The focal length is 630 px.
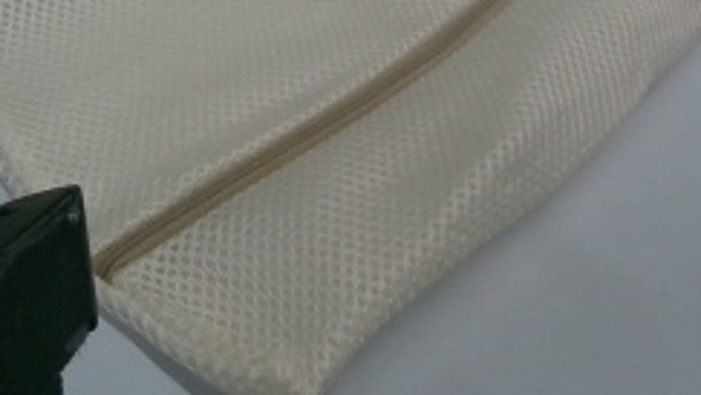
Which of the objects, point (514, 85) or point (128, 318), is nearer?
point (128, 318)

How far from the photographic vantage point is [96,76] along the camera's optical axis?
238 mm

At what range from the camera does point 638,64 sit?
249 mm

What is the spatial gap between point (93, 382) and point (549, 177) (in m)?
0.16

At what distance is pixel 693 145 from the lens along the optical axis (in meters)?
0.24

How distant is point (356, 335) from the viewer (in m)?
0.18

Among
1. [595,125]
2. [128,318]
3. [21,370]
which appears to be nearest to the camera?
[21,370]

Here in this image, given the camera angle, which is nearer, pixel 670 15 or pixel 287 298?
pixel 287 298

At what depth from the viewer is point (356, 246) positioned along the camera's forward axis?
19.5cm

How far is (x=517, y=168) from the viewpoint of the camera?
0.22 metres

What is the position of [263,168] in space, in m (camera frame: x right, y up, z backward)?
(-0.028, 0.010, -0.205)

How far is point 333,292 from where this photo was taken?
186 mm

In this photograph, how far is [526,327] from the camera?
19.4 centimetres

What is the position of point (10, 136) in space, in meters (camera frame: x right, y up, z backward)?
(-0.121, 0.022, -0.219)

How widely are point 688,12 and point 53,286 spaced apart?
0.29m

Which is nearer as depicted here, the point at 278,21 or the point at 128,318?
the point at 128,318

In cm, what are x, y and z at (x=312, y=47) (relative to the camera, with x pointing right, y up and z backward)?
(-1.5, 5.9, -24.5)

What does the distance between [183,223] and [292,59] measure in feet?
0.28

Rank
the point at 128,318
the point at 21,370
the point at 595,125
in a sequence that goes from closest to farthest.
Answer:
the point at 21,370 → the point at 128,318 → the point at 595,125

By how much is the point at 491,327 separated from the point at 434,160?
5.8 centimetres

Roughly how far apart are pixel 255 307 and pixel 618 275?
118 millimetres

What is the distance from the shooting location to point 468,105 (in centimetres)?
22.8

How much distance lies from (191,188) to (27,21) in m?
0.11
